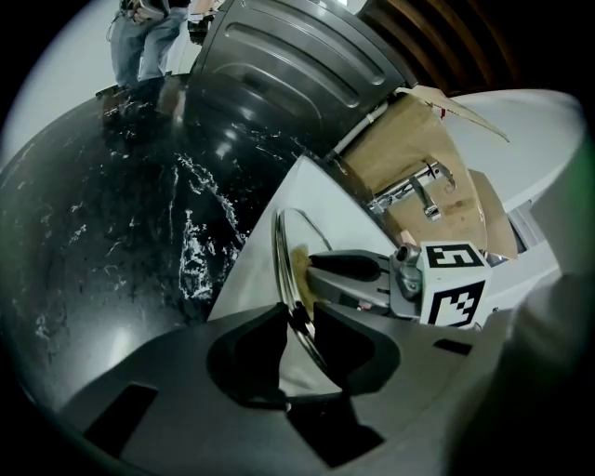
less depth (the surface at 170,219 vs the surface at 416,302):
The surface at 170,219
the surface at 170,219 to the surface at 414,256 straight line:
21.0 centimeters
distance the surface at 196,166 to the surface at 383,152:
39.2 centimeters
estimated depth of the surface at 383,152:
29.2 centimeters
depth difference (the surface at 337,255 farther than the surface at 196,166):
9.2 centimeters
